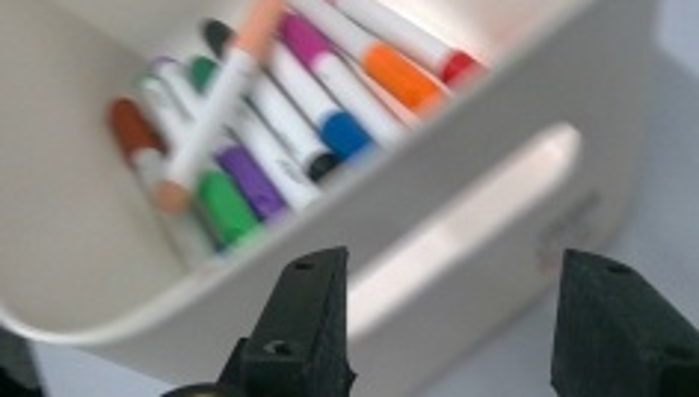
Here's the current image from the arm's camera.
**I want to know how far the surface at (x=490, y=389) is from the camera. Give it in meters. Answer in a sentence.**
The estimated depth of the surface at (x=490, y=389) from the camera is 0.237 m.

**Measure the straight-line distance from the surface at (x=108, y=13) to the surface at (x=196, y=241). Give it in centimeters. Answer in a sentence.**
The vector from the surface at (x=108, y=13) to the surface at (x=196, y=241) has a length of 14.1 cm.

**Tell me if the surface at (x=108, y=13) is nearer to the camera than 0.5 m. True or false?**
true

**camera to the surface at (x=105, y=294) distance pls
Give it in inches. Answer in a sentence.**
The estimated depth of the surface at (x=105, y=294) from the camera is 7.2 in.

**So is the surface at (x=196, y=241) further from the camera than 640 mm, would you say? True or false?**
false

